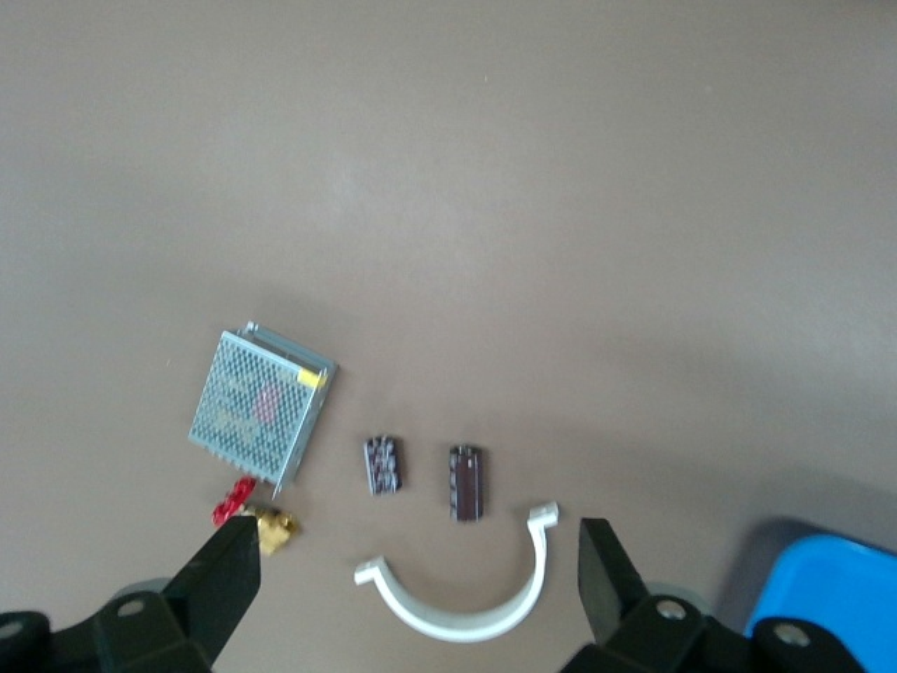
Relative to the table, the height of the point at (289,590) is 0.0 centimetres.
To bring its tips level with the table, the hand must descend 32.1 centimetres.
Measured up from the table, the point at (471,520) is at 2.1 centimetres.
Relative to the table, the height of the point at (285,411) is 3.5 centimetres.
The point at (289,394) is 3.5 centimetres above the table.
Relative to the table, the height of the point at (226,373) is 3.5 centimetres.
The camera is 47.2 centimetres above the table.
